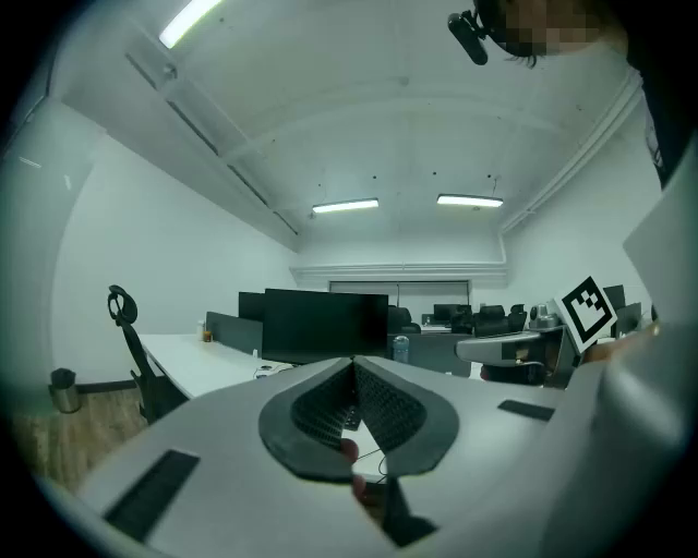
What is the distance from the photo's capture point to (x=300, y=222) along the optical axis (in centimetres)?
425.0

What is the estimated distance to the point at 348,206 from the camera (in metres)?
2.736

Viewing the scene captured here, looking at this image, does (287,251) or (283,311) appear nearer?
(283,311)

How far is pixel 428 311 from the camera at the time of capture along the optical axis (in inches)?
141.98

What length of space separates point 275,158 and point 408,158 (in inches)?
88.16

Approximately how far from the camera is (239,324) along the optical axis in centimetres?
110.5

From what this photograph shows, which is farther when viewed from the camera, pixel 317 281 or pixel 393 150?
pixel 317 281

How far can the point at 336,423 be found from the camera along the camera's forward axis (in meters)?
0.080

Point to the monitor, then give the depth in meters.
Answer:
(325, 324), 0.756 meters

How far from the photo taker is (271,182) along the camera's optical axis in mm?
2899

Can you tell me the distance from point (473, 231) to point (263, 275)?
15.907 feet

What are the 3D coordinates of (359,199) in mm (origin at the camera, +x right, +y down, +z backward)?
(156, -1304, -2619)

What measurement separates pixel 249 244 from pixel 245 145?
1.703 metres

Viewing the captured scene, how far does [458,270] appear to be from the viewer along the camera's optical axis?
127.24 inches

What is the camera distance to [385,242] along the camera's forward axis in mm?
3829

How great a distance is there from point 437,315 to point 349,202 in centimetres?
281.5

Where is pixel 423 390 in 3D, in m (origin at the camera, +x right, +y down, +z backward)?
(0.032, 0.050, -0.060)

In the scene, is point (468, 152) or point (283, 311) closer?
point (283, 311)
